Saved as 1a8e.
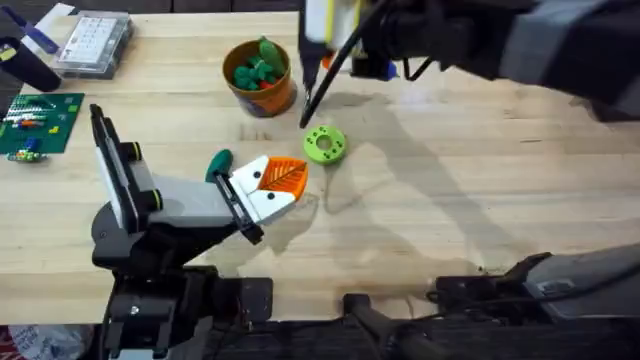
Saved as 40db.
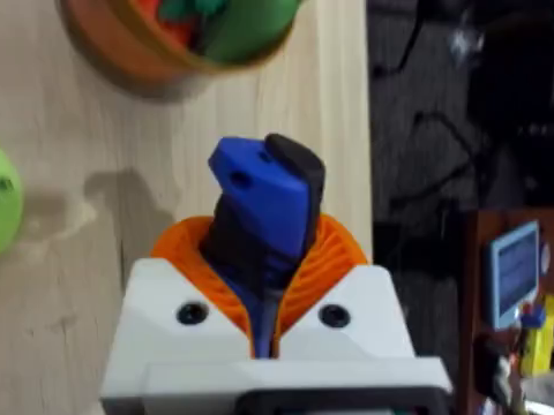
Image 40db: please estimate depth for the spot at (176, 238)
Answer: roughly 0.172 m
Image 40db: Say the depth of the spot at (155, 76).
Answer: roughly 0.281 m
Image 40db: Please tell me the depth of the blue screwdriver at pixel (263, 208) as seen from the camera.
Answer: roughly 0.155 m
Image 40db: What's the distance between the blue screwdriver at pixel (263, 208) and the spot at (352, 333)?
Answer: roughly 0.053 m
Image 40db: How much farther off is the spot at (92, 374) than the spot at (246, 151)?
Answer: roughly 0.132 m
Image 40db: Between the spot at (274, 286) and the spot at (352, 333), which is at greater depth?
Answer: the spot at (274, 286)
